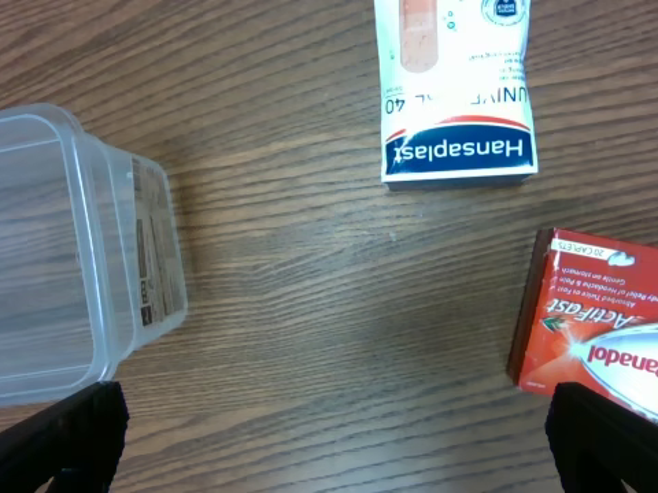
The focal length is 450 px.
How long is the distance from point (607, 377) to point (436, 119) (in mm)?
157

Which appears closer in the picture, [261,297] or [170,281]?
[170,281]

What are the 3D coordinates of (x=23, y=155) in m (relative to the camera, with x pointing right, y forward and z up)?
(-0.160, 0.232, 0.048)

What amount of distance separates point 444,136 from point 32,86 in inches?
11.19

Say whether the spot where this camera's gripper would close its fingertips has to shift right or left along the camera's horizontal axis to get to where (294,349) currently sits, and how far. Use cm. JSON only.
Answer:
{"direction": "left", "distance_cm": 2.2}

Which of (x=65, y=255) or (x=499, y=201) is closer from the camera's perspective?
(x=499, y=201)

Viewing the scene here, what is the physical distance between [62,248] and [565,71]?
0.341 metres

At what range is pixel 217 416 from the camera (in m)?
0.294

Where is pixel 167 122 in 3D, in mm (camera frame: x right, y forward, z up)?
(-106, 292, 82)

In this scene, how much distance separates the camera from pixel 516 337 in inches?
9.96

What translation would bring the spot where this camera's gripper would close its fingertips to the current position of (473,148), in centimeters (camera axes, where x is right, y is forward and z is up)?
(7.2, 12.6, 8.3)

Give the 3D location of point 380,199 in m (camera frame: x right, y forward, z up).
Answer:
(0.031, 0.270, 0.029)

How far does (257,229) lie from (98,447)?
0.671ft

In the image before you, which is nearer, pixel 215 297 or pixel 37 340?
pixel 215 297

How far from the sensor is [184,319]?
29.4 centimetres

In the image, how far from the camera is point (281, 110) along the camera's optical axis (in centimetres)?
27.9

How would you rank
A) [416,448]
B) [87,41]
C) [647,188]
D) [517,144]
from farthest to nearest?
[87,41]
[416,448]
[647,188]
[517,144]

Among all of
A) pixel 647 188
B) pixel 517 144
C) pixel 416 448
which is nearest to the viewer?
pixel 517 144

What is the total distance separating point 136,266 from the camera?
0.218m

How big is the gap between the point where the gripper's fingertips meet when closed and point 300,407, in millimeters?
202

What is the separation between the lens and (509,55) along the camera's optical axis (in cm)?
21.4

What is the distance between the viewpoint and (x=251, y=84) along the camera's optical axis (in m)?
0.281

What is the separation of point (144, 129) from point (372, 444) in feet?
0.825

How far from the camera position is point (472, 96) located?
21.8 centimetres

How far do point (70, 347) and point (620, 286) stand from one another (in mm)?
343

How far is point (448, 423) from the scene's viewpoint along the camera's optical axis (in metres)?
0.269

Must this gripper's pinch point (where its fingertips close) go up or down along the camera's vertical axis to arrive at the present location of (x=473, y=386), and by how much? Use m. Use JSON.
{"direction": "down", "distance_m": 0.050}
